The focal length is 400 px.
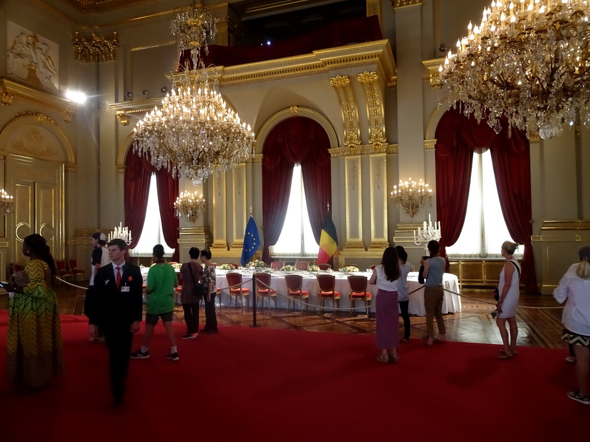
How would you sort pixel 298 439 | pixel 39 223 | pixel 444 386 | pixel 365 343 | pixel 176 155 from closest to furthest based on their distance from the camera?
pixel 298 439 → pixel 444 386 → pixel 365 343 → pixel 176 155 → pixel 39 223

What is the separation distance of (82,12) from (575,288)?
1501 cm

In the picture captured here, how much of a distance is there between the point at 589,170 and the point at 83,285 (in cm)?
1362

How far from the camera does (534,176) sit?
30.4 ft

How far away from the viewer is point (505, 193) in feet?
31.3

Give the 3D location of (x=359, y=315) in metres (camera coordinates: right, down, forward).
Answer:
(1.16, 1.71, 7.28)

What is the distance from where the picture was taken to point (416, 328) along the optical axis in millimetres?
6238

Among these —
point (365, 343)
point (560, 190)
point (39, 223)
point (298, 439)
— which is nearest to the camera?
point (298, 439)

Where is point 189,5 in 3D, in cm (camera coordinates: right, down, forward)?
(-306, -625, 1166)

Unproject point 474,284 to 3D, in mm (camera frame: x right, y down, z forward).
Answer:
(4452, 1579, 9984)

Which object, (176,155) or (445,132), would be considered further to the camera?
(445,132)

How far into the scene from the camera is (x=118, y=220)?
12.9 metres

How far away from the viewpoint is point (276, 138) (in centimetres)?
1133

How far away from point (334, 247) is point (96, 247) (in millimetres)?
5367

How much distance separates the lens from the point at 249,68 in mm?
9812

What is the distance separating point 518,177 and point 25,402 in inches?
394

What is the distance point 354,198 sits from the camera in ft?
33.4

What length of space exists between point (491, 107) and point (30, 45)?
39.8 feet

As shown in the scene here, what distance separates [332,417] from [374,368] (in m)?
1.25

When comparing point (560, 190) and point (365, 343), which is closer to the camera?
point (365, 343)

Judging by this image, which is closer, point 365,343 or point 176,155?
point 365,343

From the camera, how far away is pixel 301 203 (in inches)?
449

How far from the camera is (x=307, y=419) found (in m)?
3.20
